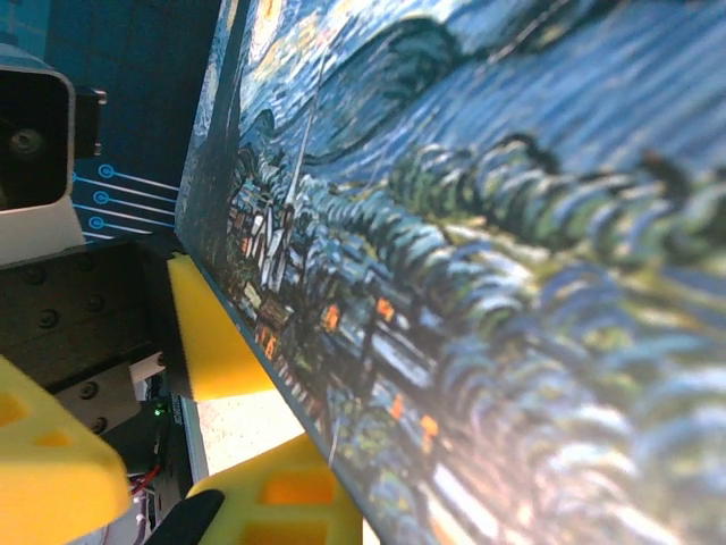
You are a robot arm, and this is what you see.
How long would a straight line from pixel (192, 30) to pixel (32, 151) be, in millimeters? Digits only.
502
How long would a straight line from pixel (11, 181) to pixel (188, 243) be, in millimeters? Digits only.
52
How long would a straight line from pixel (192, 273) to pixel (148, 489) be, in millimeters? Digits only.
346
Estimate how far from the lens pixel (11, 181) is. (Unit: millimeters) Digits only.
128
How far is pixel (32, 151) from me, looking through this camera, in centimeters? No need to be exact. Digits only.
13
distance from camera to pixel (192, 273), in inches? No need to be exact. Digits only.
6
